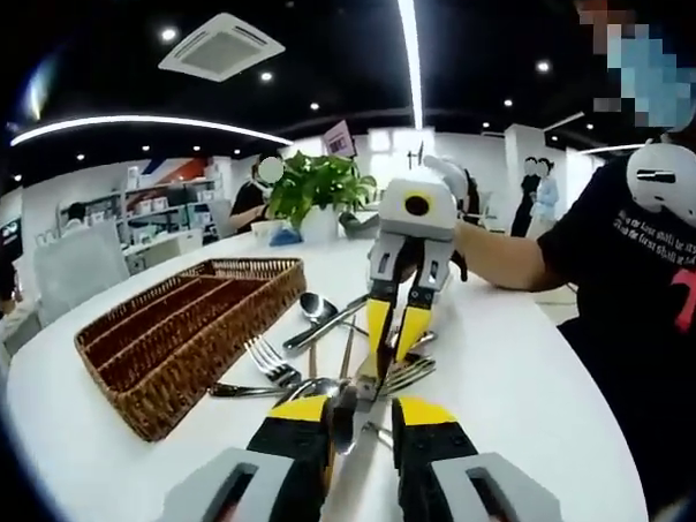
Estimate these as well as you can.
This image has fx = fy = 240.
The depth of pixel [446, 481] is 3.9 cm.
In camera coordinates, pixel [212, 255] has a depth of 80.3 cm.
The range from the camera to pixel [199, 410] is 14.8 cm.
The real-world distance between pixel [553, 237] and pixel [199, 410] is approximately 53.1 cm.
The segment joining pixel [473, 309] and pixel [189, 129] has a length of 502.9 cm.
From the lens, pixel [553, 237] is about 30.6 cm away.
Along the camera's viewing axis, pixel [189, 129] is 331.1 cm out.
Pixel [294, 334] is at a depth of 26.9 cm.
